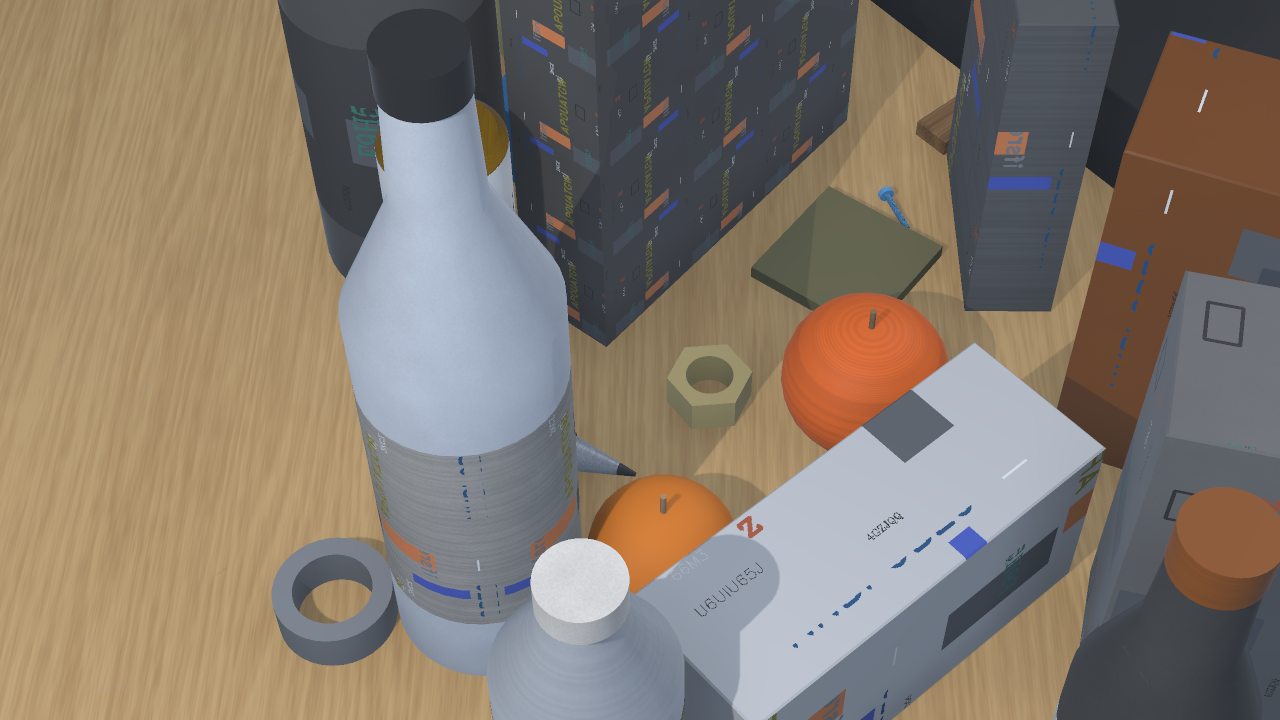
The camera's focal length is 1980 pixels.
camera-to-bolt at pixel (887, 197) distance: 931 millimetres.
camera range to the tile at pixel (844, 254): 906 millimetres.
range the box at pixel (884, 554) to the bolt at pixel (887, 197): 267 millimetres.
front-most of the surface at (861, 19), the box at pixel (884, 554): The box at pixel (884, 554).
